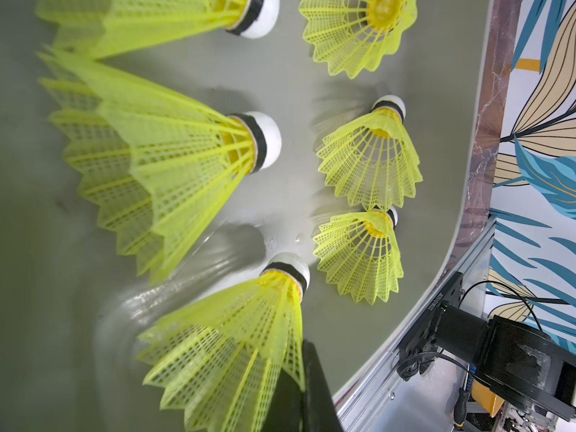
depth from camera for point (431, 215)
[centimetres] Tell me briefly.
The distance from the camera to point (431, 215) is 20.1 centimetres.

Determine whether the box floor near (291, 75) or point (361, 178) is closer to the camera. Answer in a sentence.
Depth-wise, of the box floor near (291, 75) and point (361, 178), the nearer is the box floor near (291, 75).

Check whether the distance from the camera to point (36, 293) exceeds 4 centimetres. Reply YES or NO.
YES

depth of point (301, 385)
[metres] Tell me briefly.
Along the camera's viewing axis, point (301, 385) is 0.071 metres out.

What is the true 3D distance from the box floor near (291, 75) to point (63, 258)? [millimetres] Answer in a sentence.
A straight line from the box floor near (291, 75) to point (63, 258) would be 132 millimetres long.

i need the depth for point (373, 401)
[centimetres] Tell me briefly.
The z-distance from the camera to point (373, 401) is 30.4 centimetres.

